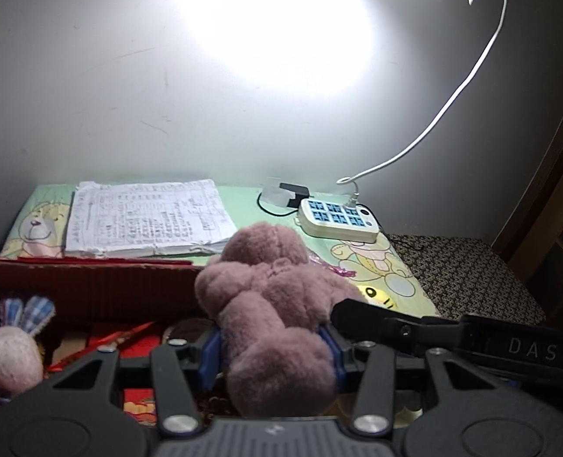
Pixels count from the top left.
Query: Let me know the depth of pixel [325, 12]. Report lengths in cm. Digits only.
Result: 52
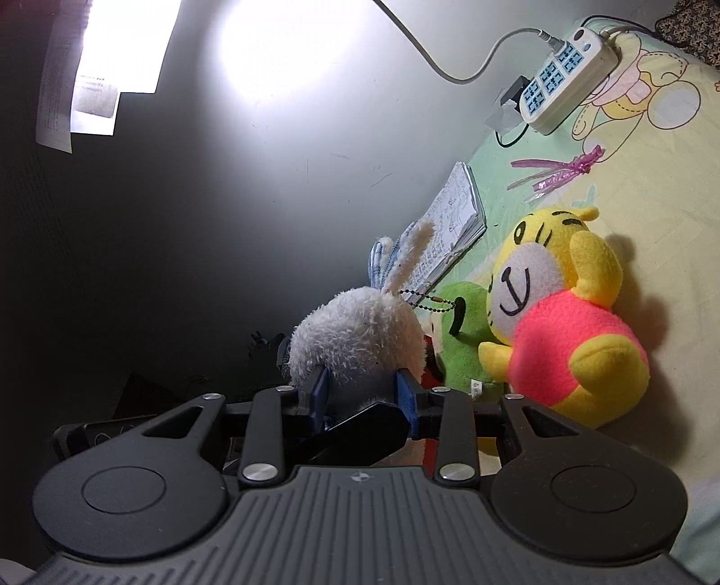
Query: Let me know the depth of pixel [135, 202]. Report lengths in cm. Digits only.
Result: 81
